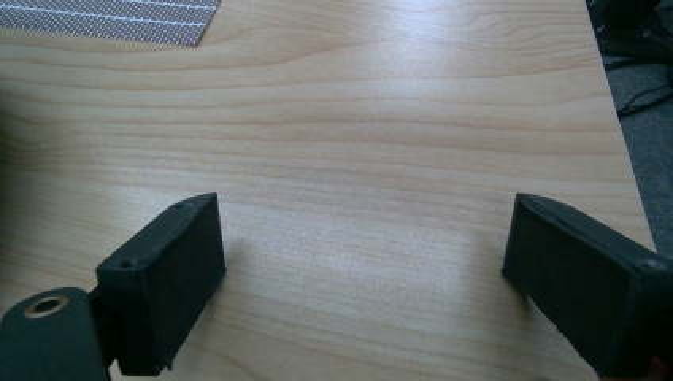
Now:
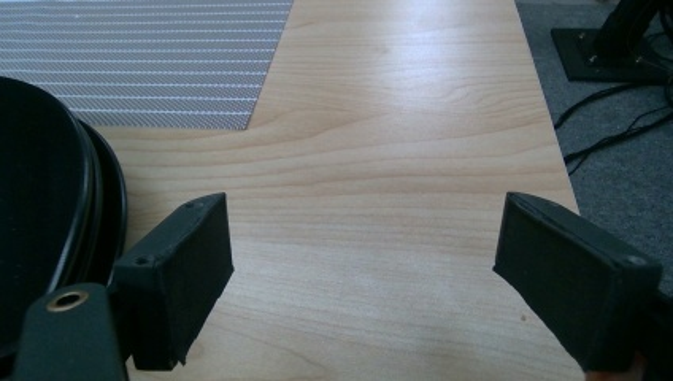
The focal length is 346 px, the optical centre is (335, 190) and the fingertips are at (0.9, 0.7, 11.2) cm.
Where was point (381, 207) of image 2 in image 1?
[372, 161]
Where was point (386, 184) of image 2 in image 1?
[381, 132]
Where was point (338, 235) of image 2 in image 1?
[310, 197]
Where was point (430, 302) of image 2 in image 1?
[431, 298]
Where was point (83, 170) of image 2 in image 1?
out of view
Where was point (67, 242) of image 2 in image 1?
out of view
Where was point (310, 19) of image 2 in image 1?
out of view
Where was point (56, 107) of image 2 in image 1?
out of view
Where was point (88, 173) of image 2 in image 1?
out of view
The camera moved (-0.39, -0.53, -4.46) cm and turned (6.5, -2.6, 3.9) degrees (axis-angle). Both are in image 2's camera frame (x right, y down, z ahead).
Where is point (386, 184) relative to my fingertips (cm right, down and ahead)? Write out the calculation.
In image 1: (381, 132)
Lens distortion: small
With the camera's turn undone = (381, 132) rotated by (-6.5, 2.6, -3.9) degrees = (394, 168)
Disparity in y = 168 - 184 = -16 px
Pixels from centre = 168 - 190 = -22 px
Depth = (focal length × move down - pixels from centre × move ahead) / disparity = (346 × (-0.53) - (-22) × (-4.46)) / (-16) = (-183.38 - 98.12) / (-16) = -281.5 / (-16) = 17.6 cm
Right of the camera = (x - centre x) × depth / focal length = (386 - 335) × 17.6 / 346 = 2.6 cm
Down from the camera = (y - centre y) × depth / focal length = (184 - 190) × 17.6 / 346 = -0.3 cm
From the fingertips = (right, down, depth) - fingertips = (2.6, -0.3, 17.6) - (0.9, 0.7, 11.2) = (1.7, -1.0, 6.4) cm
Between the fingers? no
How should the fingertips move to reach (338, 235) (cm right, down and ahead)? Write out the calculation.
In image 1: (310, 197)
Lens distortion: small
With the camera's turn undone = (310, 197) rotated by (-6.5, 2.6, -3.9) degrees = (327, 238)
Disparity in x = 327 - 338 = -11 px
Pixels from centre = 327 - 335 = -8 px
Depth = (focal length × move right - pixels from centre × move ahead) / disparity = (346 × (-0.39) - (-8) × (-4.46)) / (-11) = (-134.94 - 35.68) / (-11) = -170.62 / (-11) = 15.5 cm
Right of the camera = (x - centre x) × depth / focal length = (338 - 335) × 15.5 / 346 = 0.1 cm
Down from the camera = (y - centre y) × depth / focal length = (235 - 190) × 15.5 / 346 = 2.0 cm
From the fingertips = (right, down, depth) - fingertips = (0.1, 2.0, 15.5) - (0.9, 0.7, 11.2) = (-0.8, 1.3, 4.3) cm
Between the fingers? no
